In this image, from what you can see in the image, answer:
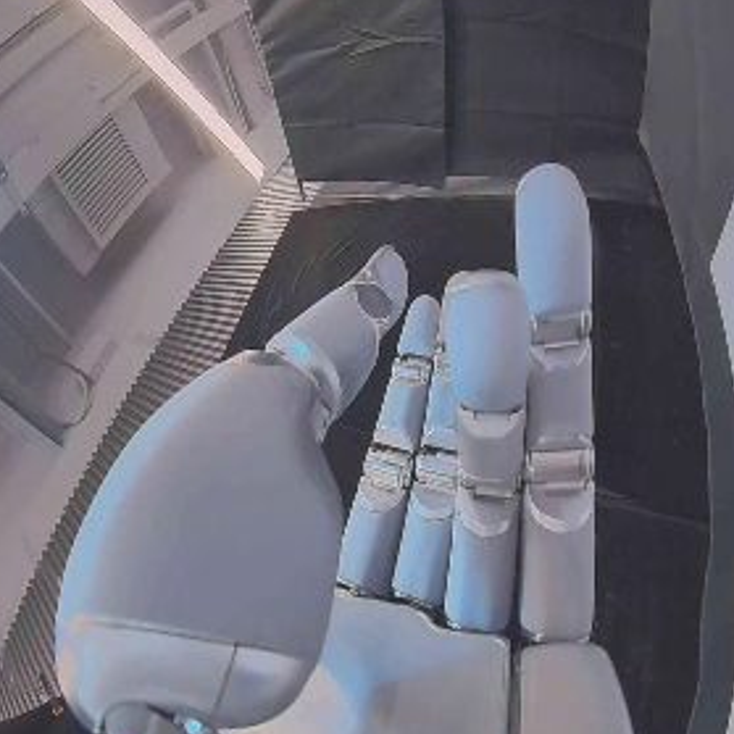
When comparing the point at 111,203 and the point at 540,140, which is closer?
the point at 540,140

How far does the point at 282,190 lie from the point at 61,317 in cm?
138.8

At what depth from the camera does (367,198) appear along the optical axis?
4.417 feet

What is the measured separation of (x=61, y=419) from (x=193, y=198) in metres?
1.367

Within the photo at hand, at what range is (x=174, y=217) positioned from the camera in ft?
6.508

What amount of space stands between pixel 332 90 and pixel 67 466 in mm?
1763

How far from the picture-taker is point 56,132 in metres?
1.208

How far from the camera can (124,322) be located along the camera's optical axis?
1.741 metres

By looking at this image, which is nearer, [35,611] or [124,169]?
[35,611]

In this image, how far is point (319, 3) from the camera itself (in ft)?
2.979

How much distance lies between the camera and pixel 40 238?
1.368 m

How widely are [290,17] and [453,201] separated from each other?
0.746m

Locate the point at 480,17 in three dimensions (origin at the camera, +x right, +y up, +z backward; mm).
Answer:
(364, 842, -875)

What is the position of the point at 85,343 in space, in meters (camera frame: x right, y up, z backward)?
(-1.607, 0.131, -1.638)

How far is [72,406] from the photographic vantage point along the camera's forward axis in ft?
4.802

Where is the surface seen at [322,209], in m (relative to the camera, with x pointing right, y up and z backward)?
(-0.173, 0.517, -1.394)

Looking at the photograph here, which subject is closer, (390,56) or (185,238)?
(390,56)

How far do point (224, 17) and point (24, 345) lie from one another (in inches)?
79.27

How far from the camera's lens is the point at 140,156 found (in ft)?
5.562

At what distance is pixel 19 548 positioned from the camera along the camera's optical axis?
1094 mm

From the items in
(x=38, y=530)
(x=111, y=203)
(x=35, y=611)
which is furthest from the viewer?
(x=111, y=203)

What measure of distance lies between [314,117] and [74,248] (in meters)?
1.499

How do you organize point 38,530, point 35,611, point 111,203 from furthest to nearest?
1. point 111,203
2. point 38,530
3. point 35,611
